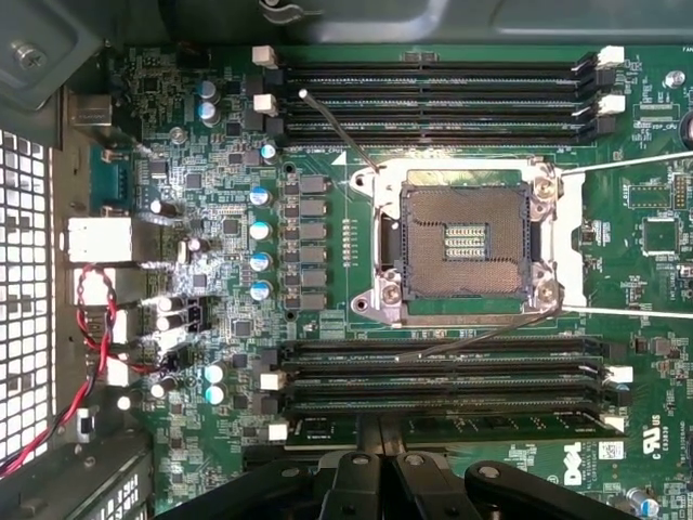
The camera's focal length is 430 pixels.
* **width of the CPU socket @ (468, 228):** 8.7 cm
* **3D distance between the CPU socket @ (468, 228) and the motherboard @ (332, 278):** 6.7 cm
